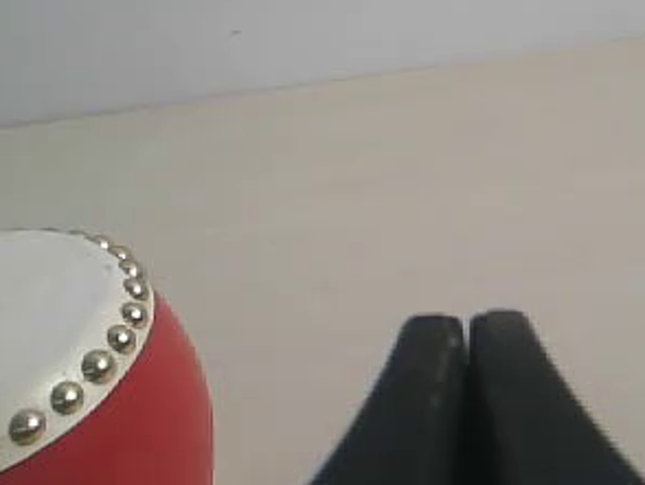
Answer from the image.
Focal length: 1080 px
> distance camera the point at <117, 420>
[inches] Roughly is fine.
13in
> Need depth of the point at <38, 284> from the camera. [inches] Roughly is fine.
14in
> Can you tell if the point at <474, 262> is closer to the camera than the point at <187, 143>?
yes
